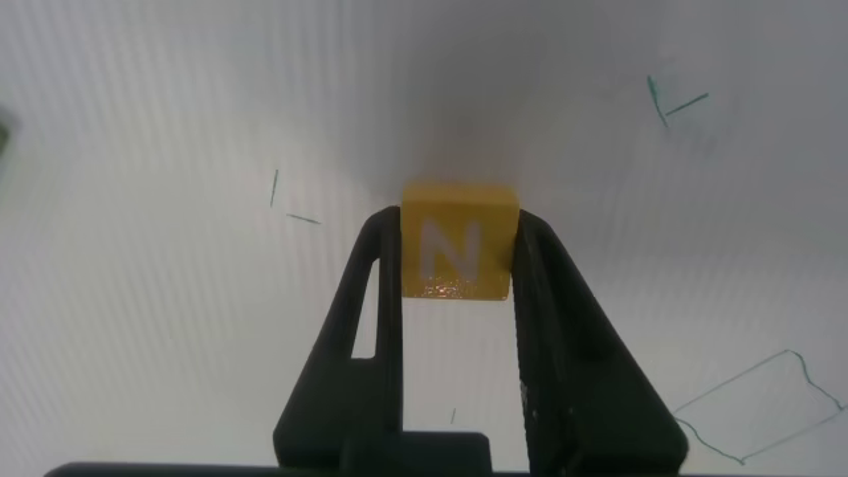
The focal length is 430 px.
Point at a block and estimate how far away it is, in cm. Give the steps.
Position in the image: (457, 216)
Endpoints: (460, 184), (460, 298)
Size in pixels = 298 - 184 = 114 px
Actual size ~ 3.2 cm
Depth = focal length * actual size / size in pixels = 430 * 3.2 / 114 = 12.1 cm
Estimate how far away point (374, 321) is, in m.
0.152
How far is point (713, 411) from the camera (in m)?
0.171
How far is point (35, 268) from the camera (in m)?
0.143
